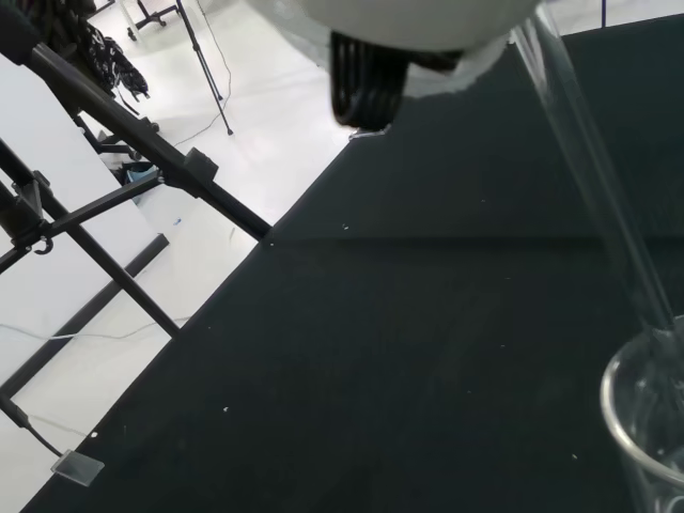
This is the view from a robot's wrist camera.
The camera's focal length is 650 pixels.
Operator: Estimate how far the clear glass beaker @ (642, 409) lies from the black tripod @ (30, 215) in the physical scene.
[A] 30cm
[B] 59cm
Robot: [B]
